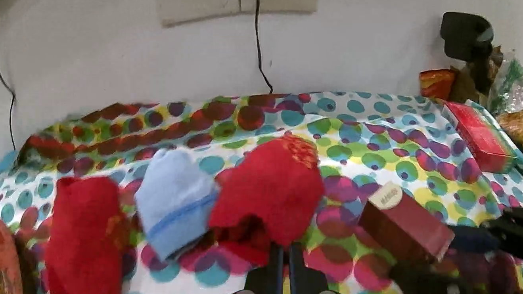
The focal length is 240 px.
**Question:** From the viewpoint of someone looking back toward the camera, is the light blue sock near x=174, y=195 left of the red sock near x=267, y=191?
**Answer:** No

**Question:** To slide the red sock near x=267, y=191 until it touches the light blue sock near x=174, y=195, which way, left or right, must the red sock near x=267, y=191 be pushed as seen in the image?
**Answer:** Left

